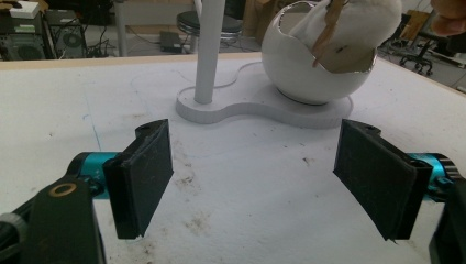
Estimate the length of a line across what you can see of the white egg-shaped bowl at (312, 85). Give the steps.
Physical span ≈ 12.3 cm
Opposite edges: (269, 26), (354, 90)
Apparent span = √((354 − 269)² + (90 − 26)²) = 106 px
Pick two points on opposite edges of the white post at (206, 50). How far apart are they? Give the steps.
Physical span ≈ 1.7 cm
Opposite edges: (199, 50), (217, 52)
Apparent span = √((217 − 199)² + (52 − 50)²) = 18 px
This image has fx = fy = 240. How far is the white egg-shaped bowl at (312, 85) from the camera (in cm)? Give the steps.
Depth = focal length × physical span / apparent span = 240 × 12.3 / 106 = 27.8 cm
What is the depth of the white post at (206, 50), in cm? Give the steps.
Depth = focal length × physical span / apparent span = 240 × 1.7 / 18 = 22.7 cm
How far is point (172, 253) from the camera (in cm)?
14.0
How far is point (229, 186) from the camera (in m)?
0.19
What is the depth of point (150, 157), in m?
0.08
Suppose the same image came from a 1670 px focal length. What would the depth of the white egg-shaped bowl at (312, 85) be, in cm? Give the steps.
Depth = focal length × physical span / apparent span = 1670 × 12.3 / 106 = 193.8 cm
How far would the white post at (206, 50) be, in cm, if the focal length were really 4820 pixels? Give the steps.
Depth = focal length × physical span / apparent span = 4820 × 1.7 / 18 = 455.2 cm
